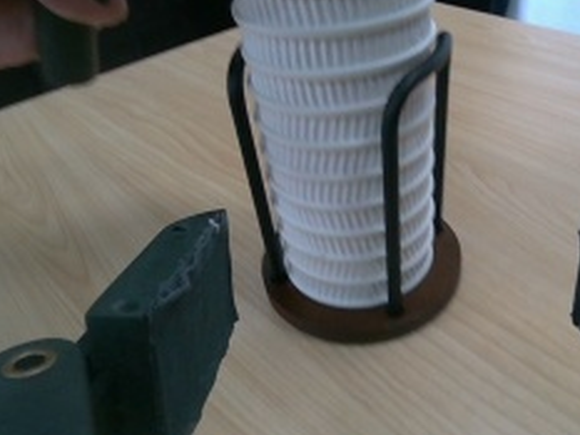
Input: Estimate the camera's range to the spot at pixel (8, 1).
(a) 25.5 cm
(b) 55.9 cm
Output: a
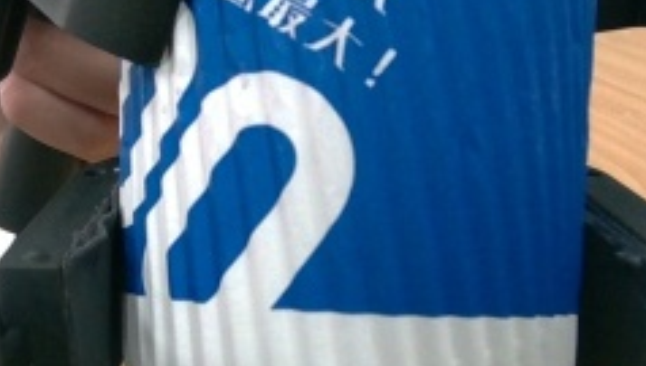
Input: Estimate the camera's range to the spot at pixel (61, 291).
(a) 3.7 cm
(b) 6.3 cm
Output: b
